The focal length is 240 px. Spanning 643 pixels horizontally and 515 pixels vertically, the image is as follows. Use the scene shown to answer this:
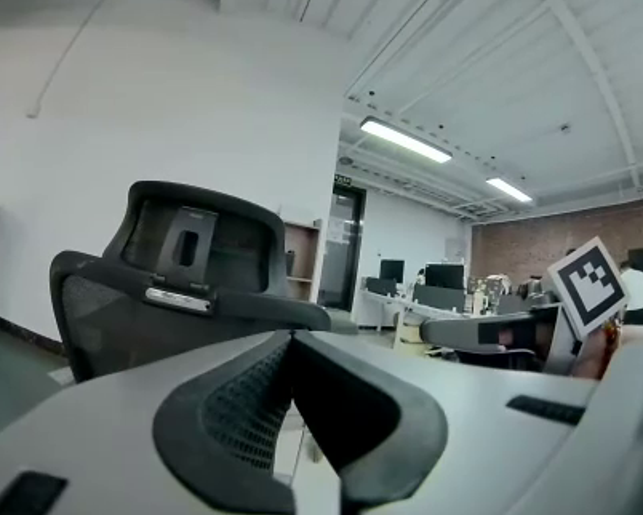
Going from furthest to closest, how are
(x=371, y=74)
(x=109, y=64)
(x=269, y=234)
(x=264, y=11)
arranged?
1. (x=371, y=74)
2. (x=264, y=11)
3. (x=109, y=64)
4. (x=269, y=234)

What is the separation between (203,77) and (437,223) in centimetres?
479.7

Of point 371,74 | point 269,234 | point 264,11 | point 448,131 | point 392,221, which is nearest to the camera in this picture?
point 269,234

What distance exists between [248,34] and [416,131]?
2.106m

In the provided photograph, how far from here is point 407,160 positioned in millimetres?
3203

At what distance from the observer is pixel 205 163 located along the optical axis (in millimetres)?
1106

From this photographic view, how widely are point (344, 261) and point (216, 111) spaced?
3.413 meters

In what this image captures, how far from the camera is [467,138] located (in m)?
2.451

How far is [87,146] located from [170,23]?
99.0cm

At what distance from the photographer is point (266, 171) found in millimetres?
1232

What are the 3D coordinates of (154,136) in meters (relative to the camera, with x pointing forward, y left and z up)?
(0.986, 0.882, 0.621)

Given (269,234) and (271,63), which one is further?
(271,63)

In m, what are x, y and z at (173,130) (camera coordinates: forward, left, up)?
(1.023, 0.787, 0.666)

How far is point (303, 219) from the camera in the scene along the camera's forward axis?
52.20 inches

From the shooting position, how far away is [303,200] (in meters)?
1.321

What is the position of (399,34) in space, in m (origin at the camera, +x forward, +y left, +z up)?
(1.260, -0.616, 1.549)

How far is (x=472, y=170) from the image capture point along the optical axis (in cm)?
290.9

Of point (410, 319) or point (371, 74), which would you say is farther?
point (410, 319)

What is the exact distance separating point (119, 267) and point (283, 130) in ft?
4.053

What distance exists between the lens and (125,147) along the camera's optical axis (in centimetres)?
93.1

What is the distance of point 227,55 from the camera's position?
3.573 feet

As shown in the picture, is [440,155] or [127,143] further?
[440,155]

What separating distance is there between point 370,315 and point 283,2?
439.8 centimetres
